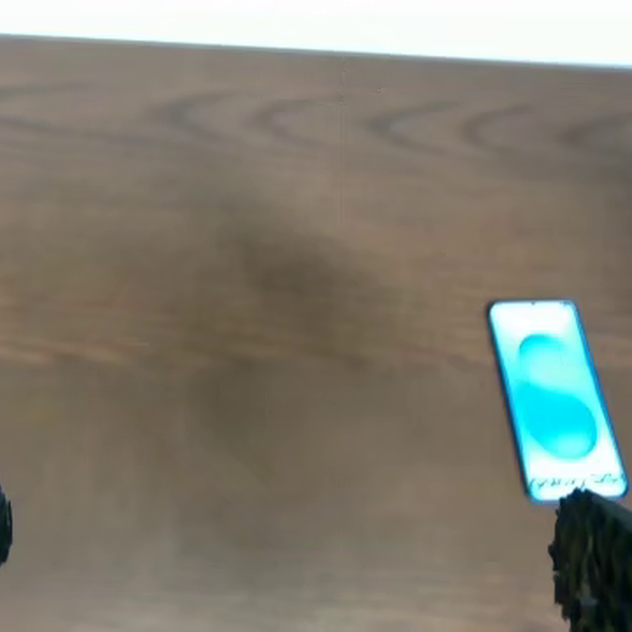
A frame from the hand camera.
Q: Given the gripper's current pointing direction, how far ahead of the fingertips is the phone? [centimetres]
A: Approx. 30.2 cm
Q: Determine the left-right offset of the phone from the fingertips. [centimetres]
A: Right 20.9 cm
